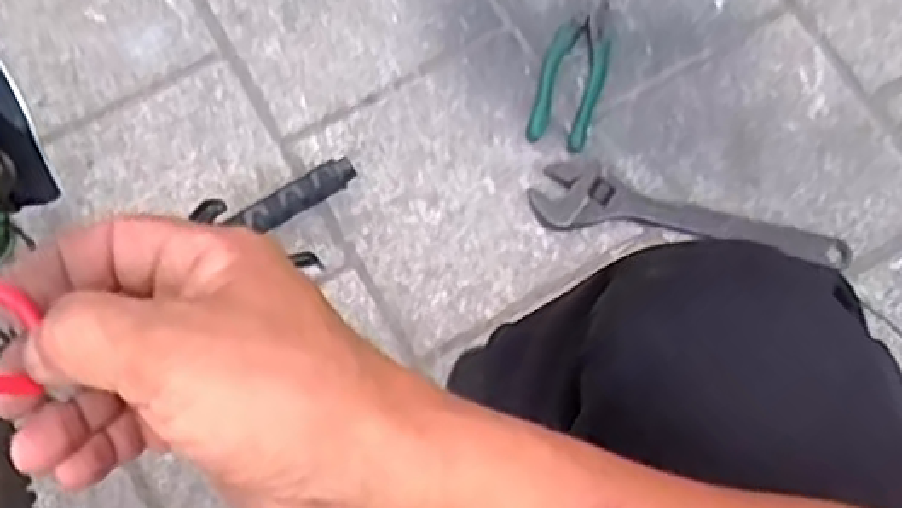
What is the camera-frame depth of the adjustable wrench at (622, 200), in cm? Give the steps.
Edge pixels: (527, 198), (847, 243)
Actual size parallel to the image plane: about 30.0 cm
Size in pixels = sqrt((847 - 527)^2 + (243 - 198)^2) = 323 px
Focal length: about 1030 px
Depth = focal length * actual size / size in pixels = 1030 * 30.0 / 323 = 95.7 cm
